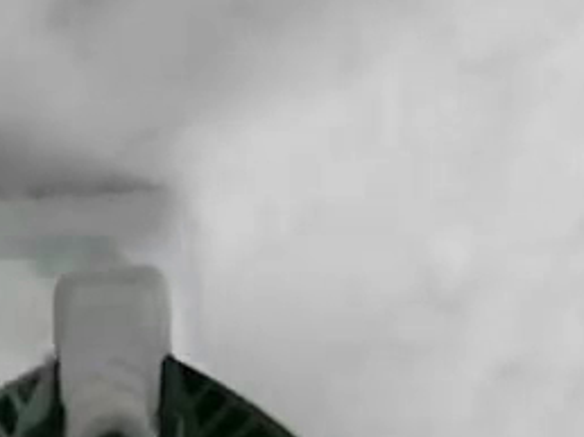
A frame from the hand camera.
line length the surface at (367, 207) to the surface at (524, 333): 1 inch
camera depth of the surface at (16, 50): 5 inches
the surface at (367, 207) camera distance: 6 inches
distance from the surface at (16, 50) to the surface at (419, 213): 2 inches
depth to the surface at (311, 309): 6 inches
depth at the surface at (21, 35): 5 inches
